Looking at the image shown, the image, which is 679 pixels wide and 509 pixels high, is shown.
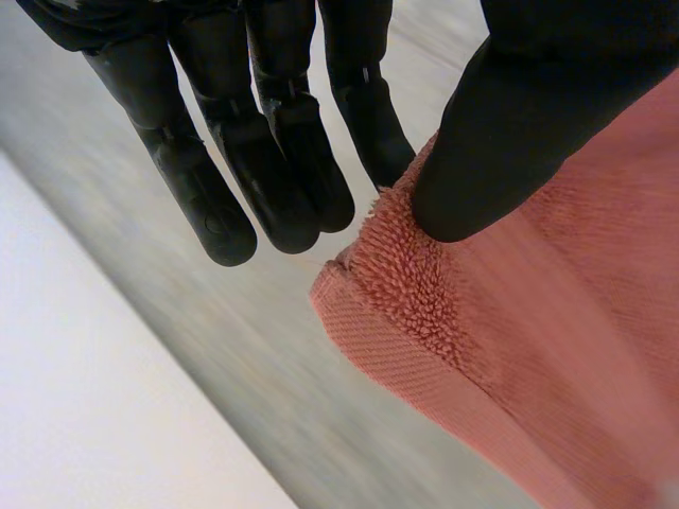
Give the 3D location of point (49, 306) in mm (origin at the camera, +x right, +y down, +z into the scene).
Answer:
(-435, 73, 617)

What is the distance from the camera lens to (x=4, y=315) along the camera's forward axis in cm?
61.8

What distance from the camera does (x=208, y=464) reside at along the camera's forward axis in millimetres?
516

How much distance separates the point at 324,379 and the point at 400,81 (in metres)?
0.42

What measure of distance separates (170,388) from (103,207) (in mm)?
317

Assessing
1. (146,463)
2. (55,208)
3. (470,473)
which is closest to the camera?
(470,473)

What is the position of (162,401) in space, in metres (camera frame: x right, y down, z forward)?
(-0.237, 0.191, 0.552)

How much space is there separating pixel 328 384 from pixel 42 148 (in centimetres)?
64.5

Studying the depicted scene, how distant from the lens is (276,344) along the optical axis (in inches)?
21.52

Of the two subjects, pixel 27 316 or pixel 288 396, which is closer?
pixel 288 396

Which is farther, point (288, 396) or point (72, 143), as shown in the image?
point (72, 143)

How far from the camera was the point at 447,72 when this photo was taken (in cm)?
56.6

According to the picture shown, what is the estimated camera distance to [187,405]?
545 millimetres

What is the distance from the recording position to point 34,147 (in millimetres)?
724

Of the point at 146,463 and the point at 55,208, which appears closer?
the point at 146,463

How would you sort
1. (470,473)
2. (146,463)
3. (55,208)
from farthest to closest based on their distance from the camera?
(55,208) > (146,463) > (470,473)

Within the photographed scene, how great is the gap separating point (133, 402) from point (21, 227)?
1.157 feet

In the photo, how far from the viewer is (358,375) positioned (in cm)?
51.2

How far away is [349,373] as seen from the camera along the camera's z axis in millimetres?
515

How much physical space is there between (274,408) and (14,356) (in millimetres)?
399

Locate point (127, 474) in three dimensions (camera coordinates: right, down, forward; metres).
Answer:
(-0.276, 0.281, 0.536)

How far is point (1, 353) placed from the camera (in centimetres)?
60.5

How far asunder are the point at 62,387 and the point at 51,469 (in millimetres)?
105
